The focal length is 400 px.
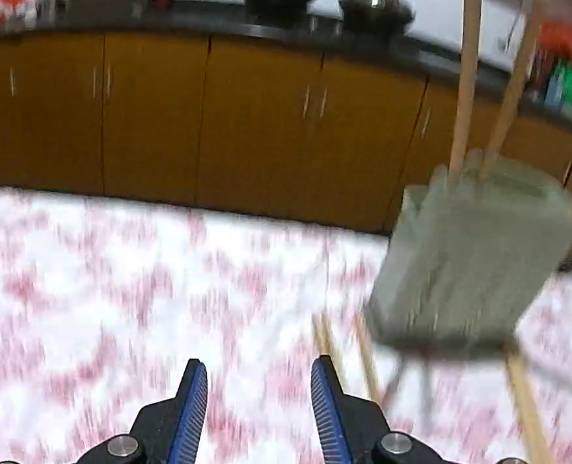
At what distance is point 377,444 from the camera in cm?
7.6

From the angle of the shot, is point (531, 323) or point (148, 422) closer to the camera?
point (148, 422)

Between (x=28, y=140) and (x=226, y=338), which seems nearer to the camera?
(x=226, y=338)

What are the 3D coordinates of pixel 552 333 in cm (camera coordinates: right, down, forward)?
(28.3, 9.9, 34.5)

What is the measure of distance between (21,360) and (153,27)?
1253 millimetres

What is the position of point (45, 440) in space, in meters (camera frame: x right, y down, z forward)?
(-0.133, 0.114, 0.171)

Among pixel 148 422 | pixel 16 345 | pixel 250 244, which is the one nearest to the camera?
pixel 148 422

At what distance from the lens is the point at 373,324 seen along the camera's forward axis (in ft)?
0.992

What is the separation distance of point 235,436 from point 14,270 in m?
0.228

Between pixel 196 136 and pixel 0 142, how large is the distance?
853 mm

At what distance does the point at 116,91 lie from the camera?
4.173 feet

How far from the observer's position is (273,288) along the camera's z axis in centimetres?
32.7

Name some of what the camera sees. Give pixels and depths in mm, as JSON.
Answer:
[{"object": "pale perforated utensil holder", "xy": [469, 262], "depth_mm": 246}, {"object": "floral tablecloth", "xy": [33, 314], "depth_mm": 247}]

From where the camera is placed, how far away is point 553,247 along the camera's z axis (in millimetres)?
242

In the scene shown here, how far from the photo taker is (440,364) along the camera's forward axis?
0.284m

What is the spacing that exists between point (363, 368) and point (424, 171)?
52.15 inches

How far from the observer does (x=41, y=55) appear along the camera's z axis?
117.0cm

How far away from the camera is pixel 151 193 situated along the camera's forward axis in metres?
1.495
